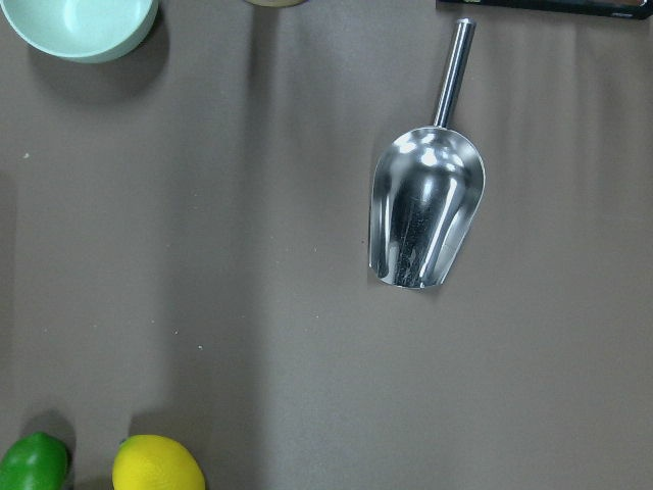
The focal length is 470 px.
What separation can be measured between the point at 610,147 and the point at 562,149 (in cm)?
4.7

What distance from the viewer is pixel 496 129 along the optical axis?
456 millimetres

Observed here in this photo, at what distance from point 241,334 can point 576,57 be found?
42.0 centimetres

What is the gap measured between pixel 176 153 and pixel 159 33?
118 mm

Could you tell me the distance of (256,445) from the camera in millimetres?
444

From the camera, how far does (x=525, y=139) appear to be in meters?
0.46

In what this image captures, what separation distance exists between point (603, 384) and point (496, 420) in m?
0.11

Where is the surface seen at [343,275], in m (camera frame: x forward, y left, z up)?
(0.450, -0.015, -0.030)

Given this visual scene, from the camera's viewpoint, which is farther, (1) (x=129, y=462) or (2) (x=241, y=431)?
(2) (x=241, y=431)

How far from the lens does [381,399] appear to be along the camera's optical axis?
0.45 meters

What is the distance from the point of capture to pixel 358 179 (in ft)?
1.49

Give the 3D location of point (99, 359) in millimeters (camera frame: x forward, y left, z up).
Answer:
(444, 215, -110)

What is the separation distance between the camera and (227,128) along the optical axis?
0.45 m

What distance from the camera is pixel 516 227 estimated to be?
453 mm

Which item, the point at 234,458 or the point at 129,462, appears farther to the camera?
the point at 234,458

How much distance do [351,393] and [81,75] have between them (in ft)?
1.31

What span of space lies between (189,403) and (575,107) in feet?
1.53

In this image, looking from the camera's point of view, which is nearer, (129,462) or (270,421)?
(129,462)

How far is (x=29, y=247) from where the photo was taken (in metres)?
0.45

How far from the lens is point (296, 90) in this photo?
454 millimetres

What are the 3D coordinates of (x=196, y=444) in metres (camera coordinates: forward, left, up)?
(0.444, 0.123, -0.189)
